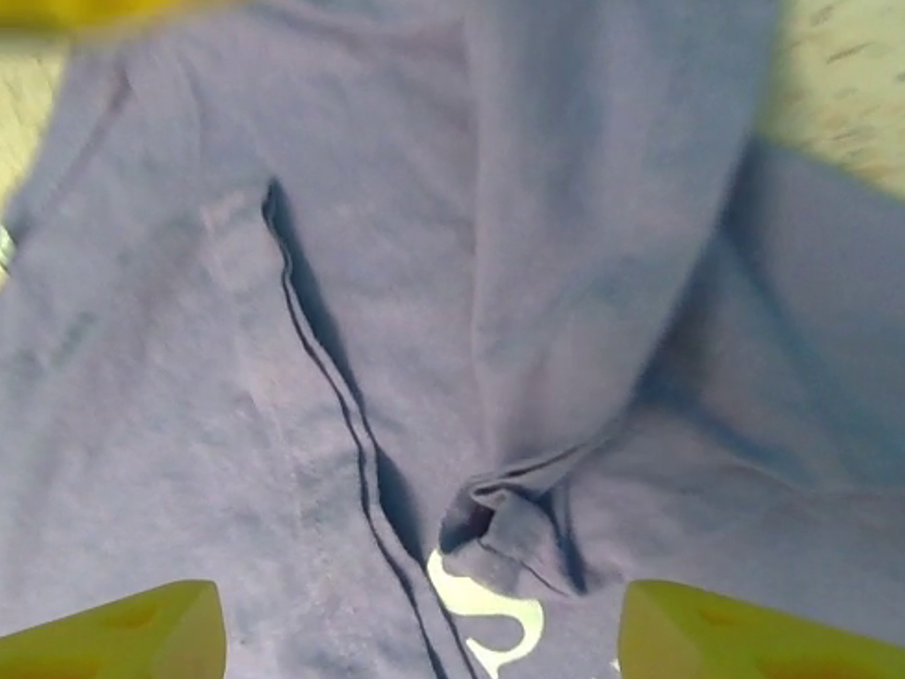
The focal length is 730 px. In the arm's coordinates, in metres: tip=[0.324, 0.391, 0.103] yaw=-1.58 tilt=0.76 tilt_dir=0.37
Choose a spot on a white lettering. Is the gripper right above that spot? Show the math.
White lettering: pixel (491, 609)
Spot straight below the gripper: (539, 571)
Offset right in the image ~ -0.013 m
Offset up in the image ~ -0.009 m
Image right, in the arm's axes = (cos(yaw), sin(yaw)) = (cos(-1.58), sin(-1.58)) = (-0.009, -1.000)
Image up, in the arm's axes = (-sin(yaw), cos(yaw)) = (1.000, -0.009)
Move = offset right * image right + offset up * image up = -0.013 * (-0.009, -1.000) + (-0.009) * (1.000, -0.009) = (-0.009, 0.013) m
Goal = tip + move = (0.324, 0.391) + (-0.009, 0.013) = (0.315, 0.404) m
Length of the move = sqrt((-0.009)**2 + 0.013**2) = 0.016 m
Lined up (within 0.02 m)? 0.016 < 0.02, so yes
